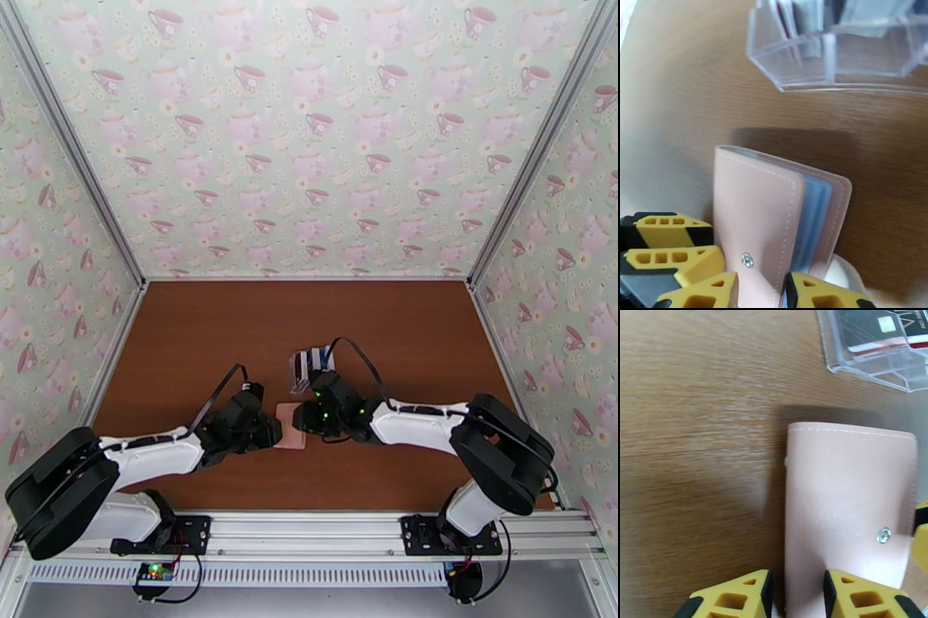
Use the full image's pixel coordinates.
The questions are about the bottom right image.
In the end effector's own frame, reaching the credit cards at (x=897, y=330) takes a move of 5.1 centimetres to the right, 11.1 centimetres up and 5.5 centimetres forward.
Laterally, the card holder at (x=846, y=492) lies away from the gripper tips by 1.7 centimetres to the right.
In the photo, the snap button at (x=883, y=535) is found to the right of the gripper.
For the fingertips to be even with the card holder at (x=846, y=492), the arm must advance 1.5 centimetres.
